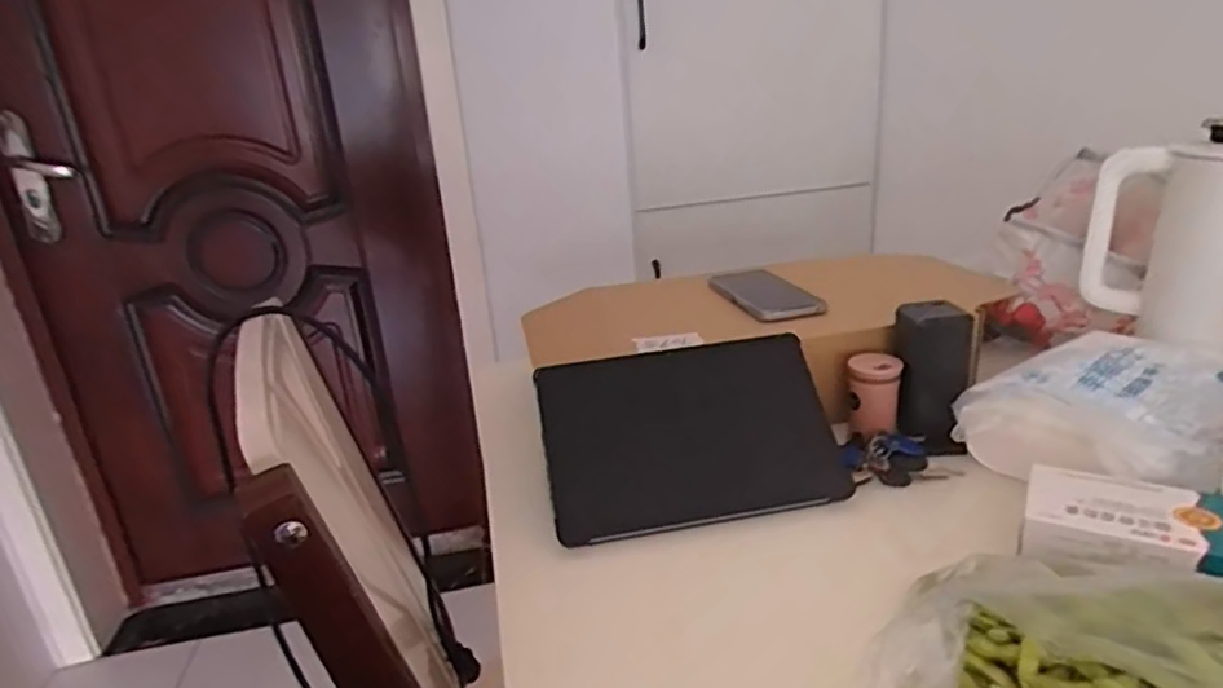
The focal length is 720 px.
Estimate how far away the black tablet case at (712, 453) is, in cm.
64.1
